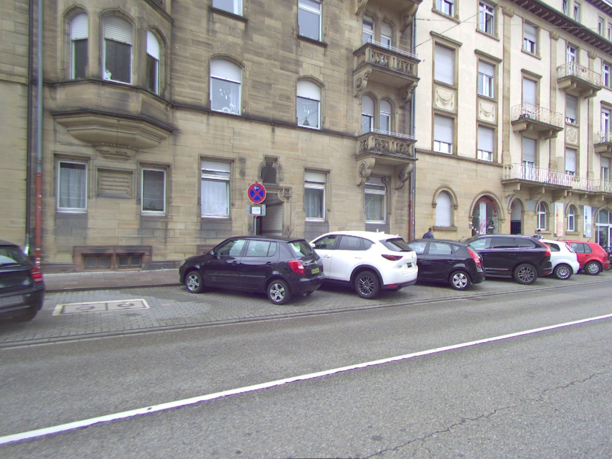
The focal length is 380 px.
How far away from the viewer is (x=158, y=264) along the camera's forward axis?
1289cm

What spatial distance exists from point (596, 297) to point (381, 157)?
374 inches

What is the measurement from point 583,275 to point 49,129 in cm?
1949

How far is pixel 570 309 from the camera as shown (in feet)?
26.3

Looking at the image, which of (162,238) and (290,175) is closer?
(162,238)

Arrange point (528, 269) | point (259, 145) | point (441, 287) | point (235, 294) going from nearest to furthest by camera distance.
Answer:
point (235, 294)
point (441, 287)
point (528, 269)
point (259, 145)

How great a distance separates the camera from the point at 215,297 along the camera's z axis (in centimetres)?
898

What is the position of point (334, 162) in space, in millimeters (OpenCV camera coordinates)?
(1249, -2800, 16317)

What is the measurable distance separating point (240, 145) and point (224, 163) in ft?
2.91

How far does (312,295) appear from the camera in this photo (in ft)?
30.9

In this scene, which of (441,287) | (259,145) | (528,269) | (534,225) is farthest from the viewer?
(534,225)

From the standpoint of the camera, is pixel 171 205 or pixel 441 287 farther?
pixel 171 205

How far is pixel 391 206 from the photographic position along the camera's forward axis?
703 inches

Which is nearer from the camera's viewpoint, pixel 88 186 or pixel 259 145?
pixel 88 186

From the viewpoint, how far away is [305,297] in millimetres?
9292

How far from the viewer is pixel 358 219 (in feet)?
55.6

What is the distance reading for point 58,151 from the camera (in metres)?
11.8

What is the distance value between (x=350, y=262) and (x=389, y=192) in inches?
346

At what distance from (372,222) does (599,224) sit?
874 inches

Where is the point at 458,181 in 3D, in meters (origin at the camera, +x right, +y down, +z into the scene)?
(8.34, -2.49, 20.21)

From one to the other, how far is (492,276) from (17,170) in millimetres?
15883

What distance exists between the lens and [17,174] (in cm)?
1121

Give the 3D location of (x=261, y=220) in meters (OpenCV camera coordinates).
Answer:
(-2.03, -0.41, 17.43)
